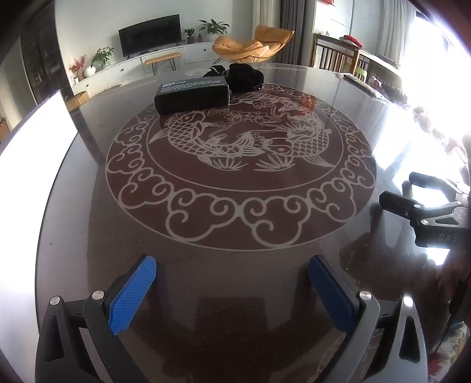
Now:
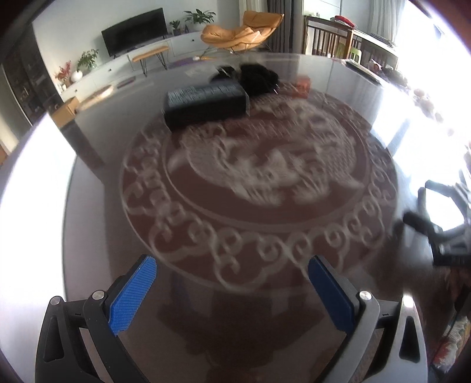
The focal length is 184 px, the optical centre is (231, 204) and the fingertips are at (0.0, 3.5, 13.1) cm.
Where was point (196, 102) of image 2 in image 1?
[182, 89]
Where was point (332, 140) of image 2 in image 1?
[307, 129]
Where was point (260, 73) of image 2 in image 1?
[247, 72]
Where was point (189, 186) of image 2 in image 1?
[163, 154]
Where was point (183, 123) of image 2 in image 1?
[172, 110]
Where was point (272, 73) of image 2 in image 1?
[258, 73]
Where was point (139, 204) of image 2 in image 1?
[119, 169]
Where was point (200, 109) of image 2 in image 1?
[185, 97]
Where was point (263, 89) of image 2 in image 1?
[248, 86]
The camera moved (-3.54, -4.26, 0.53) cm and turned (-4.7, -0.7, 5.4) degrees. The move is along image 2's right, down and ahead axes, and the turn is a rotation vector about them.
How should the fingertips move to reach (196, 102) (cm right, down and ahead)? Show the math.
In image 1: (182, 89)
Lens distortion: too large to triangulate
Depth ≈ 19.0 cm
Right of the camera ≈ -4.1 cm
Down from the camera ≈ -12.1 cm
From the fingertips = (right, down, depth) - fingertips = (-4.1, -12.1, 19.0) - (0.0, 3.5, 13.1) = (-4.1, -15.6, 5.9) cm
Would the fingertips close on that exact spot? no
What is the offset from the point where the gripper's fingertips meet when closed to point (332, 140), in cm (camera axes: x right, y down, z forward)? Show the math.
In image 1: (307, 129)
Lens distortion: noticeable, but triangulation still works here
With the camera's turn undone = (307, 129) rotated by (4.7, 0.7, -5.4) degrees = (304, 103)
Shift in y = 103 - 140 = -37 px
Pixels from centre = 103 - 204 = -101 px
Depth = (focal length × move down - pixels from centre × move ahead) / shift = (184 × (-4.26) - (-101) × 0.53) / (-37) = (-783.84 - (-53.53)) / (-37) = -730.31 / (-37) = 19.7 cm
Right of the camera ≈ 12.9 cm
Down from the camera ≈ -8.1 cm
From the fingertips = (right, down, depth) - fingertips = (12.9, -8.1, 19.7) - (0.0, 3.5, 13.1) = (12.9, -11.6, 6.6) cm
Would the fingertips close on that exact spot? no
